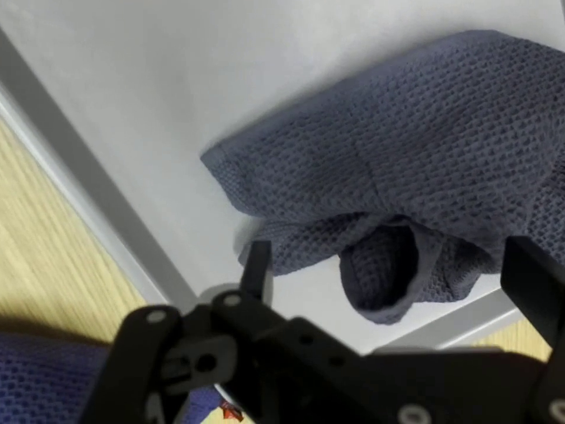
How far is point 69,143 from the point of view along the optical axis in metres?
0.23

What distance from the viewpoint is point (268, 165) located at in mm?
208

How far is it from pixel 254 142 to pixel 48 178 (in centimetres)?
10.7

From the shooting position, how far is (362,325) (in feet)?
0.98

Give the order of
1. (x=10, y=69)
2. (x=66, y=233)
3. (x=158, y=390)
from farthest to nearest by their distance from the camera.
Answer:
(x=66, y=233) → (x=10, y=69) → (x=158, y=390)

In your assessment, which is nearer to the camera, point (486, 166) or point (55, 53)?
point (486, 166)

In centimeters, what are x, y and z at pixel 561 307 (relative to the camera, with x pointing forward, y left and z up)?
(11.6, -7.8, -2.7)

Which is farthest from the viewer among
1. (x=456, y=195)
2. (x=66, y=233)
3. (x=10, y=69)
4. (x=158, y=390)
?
(x=66, y=233)

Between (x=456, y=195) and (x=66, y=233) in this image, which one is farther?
(x=66, y=233)

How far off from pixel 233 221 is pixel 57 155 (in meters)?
0.10

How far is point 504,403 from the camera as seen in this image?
0.08 metres

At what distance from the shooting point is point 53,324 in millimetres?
279

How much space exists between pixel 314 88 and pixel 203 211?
0.313ft

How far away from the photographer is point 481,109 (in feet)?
0.61

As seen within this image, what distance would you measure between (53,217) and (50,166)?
1.63 inches

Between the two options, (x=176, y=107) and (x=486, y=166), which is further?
(x=176, y=107)

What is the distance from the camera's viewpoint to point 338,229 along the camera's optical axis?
20.1 centimetres

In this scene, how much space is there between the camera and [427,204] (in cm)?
16.9

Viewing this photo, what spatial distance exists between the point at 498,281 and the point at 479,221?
0.512ft

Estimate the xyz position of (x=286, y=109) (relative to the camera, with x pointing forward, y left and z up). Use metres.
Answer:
(0.233, -0.002, 0.056)

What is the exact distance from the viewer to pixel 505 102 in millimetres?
186

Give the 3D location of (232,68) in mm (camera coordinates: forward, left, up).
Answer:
(226, 26, 75)

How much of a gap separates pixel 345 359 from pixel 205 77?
0.18m
